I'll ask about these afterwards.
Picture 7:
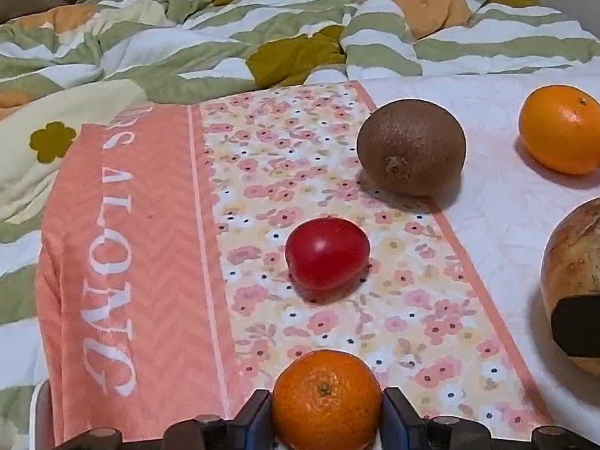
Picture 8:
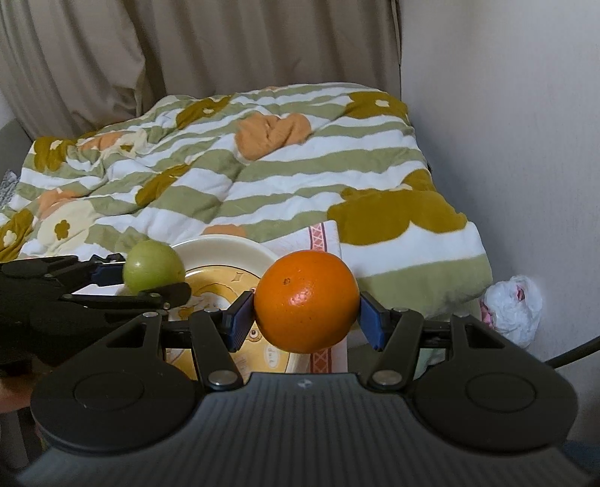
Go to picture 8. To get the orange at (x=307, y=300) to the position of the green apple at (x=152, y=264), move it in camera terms 120 mm left, 2 mm up and 85 mm forward.
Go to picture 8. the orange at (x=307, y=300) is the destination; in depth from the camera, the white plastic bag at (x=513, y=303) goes closer
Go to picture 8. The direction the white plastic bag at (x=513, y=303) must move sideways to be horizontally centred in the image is left.
